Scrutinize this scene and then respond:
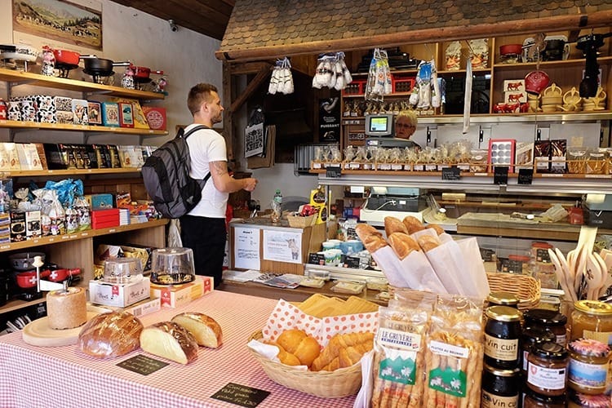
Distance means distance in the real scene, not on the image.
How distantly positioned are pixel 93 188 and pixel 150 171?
1.48m

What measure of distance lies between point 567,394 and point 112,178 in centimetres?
431

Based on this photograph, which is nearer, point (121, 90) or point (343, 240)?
point (343, 240)

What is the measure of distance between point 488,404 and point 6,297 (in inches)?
130

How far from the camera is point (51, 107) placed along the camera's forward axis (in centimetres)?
353

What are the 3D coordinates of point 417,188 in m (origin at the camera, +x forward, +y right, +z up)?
(3.38, 0.79, 0.11)

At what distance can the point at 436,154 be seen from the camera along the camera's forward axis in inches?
117

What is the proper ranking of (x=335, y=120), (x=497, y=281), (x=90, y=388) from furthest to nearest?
(x=335, y=120), (x=497, y=281), (x=90, y=388)

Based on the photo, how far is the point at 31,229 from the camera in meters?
3.31

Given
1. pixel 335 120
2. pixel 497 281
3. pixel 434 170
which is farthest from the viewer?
pixel 335 120

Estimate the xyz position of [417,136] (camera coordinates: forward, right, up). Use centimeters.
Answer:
(604, 142, 86)

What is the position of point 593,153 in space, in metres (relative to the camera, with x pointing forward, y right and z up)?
(2.72, 1.65, 0.29)

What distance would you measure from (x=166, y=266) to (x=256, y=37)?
1.09 metres

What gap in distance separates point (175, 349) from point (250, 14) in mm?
1525

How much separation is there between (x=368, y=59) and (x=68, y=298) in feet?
16.4

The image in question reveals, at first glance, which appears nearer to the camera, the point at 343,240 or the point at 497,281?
the point at 497,281

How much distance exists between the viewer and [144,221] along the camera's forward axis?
4309mm

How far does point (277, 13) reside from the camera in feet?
6.98

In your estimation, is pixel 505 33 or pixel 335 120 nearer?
pixel 505 33

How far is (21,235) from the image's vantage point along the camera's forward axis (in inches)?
128

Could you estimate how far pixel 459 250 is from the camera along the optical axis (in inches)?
55.6

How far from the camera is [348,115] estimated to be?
20.6 ft

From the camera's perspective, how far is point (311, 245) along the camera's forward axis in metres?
3.14
